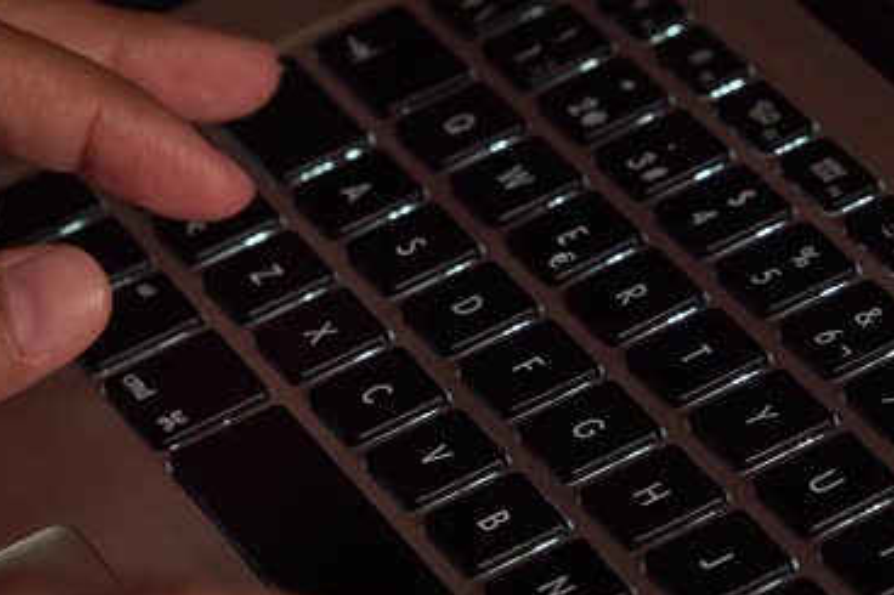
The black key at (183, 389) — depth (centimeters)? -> 46.1cm
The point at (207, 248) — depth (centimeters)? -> 47.4cm
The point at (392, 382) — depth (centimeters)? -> 45.6cm
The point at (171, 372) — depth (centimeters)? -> 46.3cm
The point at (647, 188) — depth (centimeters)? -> 47.0cm
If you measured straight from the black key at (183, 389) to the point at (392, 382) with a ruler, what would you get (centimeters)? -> 2.7cm
